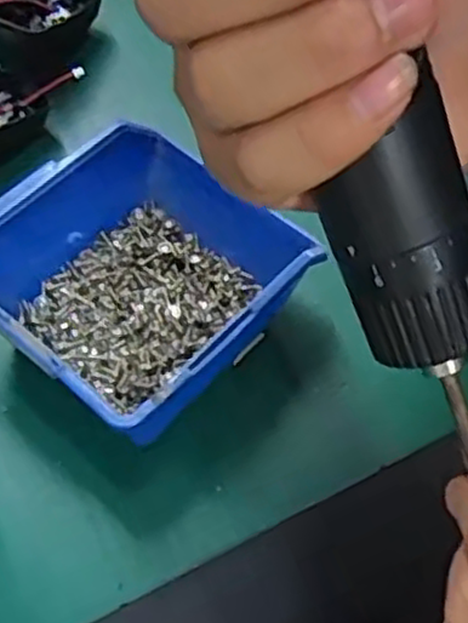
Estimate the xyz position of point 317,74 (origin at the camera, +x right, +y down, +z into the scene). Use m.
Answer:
(0.016, -0.046, 0.154)

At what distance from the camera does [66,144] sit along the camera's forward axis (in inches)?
17.24

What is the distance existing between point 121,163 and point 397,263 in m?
0.21

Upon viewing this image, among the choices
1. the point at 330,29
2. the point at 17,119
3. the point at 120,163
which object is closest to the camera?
the point at 330,29

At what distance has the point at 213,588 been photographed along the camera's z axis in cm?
30.9

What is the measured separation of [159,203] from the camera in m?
0.39

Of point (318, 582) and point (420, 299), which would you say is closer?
point (420, 299)

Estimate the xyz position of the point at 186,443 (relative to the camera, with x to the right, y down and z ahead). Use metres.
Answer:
(-0.021, 0.057, 0.345)

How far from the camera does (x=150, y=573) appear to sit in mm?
311

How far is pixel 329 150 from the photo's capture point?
16.3 centimetres

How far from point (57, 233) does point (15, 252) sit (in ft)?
0.07

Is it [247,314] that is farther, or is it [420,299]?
[247,314]

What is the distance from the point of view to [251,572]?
31.1cm

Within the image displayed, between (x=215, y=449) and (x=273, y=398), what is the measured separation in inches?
1.38

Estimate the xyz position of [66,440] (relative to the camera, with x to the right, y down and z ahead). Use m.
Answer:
(-0.072, 0.055, 0.343)

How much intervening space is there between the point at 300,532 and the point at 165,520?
0.06 m

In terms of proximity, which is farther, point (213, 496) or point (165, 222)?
point (165, 222)

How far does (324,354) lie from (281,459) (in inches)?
2.11

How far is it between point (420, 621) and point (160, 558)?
103mm

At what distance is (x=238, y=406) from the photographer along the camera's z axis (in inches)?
13.94

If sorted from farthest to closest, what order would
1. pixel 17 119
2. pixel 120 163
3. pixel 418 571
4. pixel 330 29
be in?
pixel 17 119 > pixel 120 163 > pixel 418 571 > pixel 330 29

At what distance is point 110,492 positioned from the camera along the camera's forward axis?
13.06 inches

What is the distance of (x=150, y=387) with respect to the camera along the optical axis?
34.2cm
